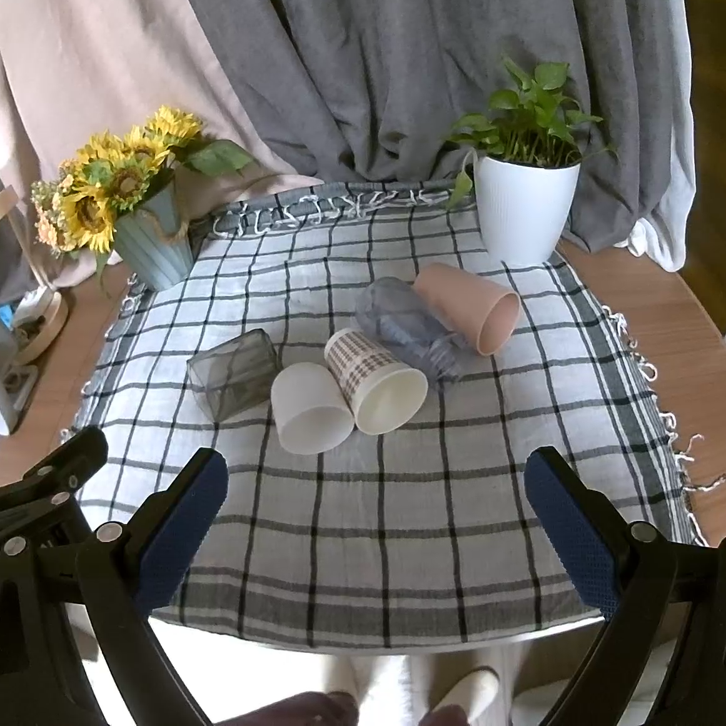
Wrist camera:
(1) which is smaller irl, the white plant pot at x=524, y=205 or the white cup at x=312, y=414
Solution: The white cup
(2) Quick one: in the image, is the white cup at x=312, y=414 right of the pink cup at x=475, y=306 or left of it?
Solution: Left
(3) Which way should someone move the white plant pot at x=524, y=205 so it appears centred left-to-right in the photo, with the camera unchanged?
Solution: Left
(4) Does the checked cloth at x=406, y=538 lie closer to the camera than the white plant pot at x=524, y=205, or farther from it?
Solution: Closer
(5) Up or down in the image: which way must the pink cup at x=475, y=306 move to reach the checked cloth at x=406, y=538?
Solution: Down
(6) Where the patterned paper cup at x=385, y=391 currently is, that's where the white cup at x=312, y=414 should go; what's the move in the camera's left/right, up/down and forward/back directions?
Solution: Right by 0.060 metres, then up by 0.017 metres, then forward by 0.015 metres
